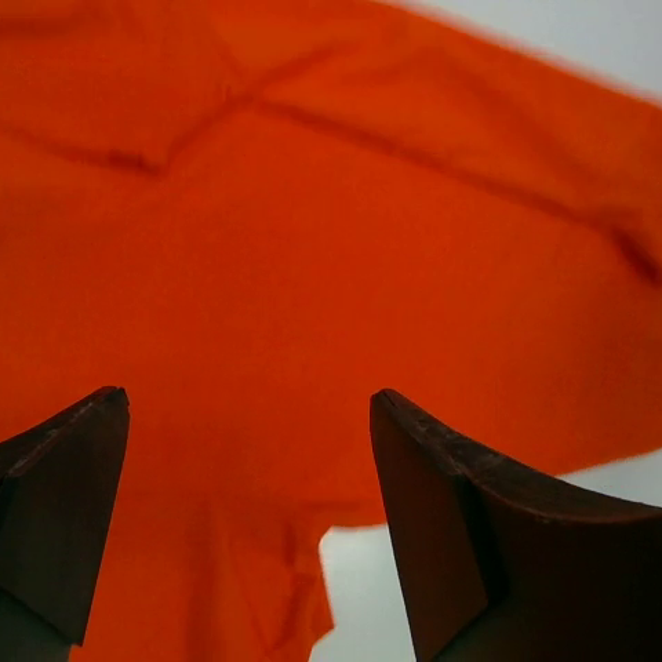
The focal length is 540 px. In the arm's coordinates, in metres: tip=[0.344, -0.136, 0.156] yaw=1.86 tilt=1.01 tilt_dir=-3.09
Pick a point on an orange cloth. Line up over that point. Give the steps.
Orange cloth: at (254, 214)
Going straight down, the gripper lands at: (161, 390)
Error right in the picture ≈ 0.051 m
Error up in the picture ≈ 0.098 m
Picture right, in the arm's axes = (cos(yaw), sin(yaw)) = (cos(1.86), sin(1.86)) = (-0.285, 0.958)
Picture up, in the arm's axes = (-sin(yaw), cos(yaw)) = (-0.958, -0.285)
Move = error right * picture right + error up * picture up = 0.051 * (-0.285, 0.958) + 0.098 * (-0.958, -0.285) = (-0.108, 0.021) m
New position = tip + move = (0.344, -0.136) + (-0.108, 0.021) = (0.236, -0.115) m
Length of the move = sqrt((-0.108)^2 + 0.021^2) = 0.110 m
Lined up before the move (within 0.02 m)? 0.110 >= 0.02, so no
